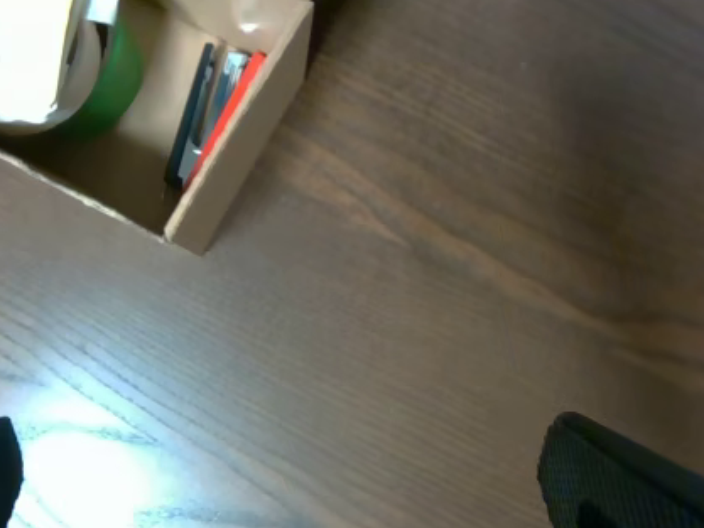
The point at 355,400 has a depth from the camera of thirty-four centimetres.
Straight-line distance, the point at 346,280 to the point at 227,206: nine centimetres.
From the lens, the point at 645,64 is about thirty-eight centimetres away.
The point at 294,174 has a depth from the camera of thirty-five centimetres.
Looking through the camera, the point at 346,280 is about thirty-five centimetres away.
The depth at the point at 227,206 is thirty-three centimetres.
